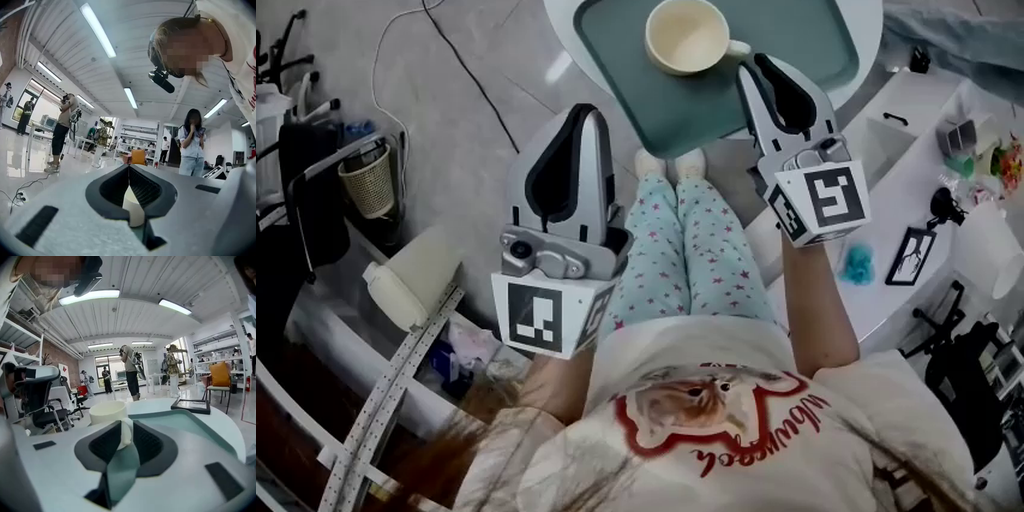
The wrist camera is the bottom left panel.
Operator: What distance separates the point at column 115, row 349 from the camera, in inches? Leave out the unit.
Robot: 188.8
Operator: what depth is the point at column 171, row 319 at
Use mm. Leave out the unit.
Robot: 2270
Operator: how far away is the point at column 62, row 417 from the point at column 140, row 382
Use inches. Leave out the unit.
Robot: 196.2
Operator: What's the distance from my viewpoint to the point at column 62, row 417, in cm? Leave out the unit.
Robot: 79.7
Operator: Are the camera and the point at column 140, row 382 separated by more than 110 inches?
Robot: yes
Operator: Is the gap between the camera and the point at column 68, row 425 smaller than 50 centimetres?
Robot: no
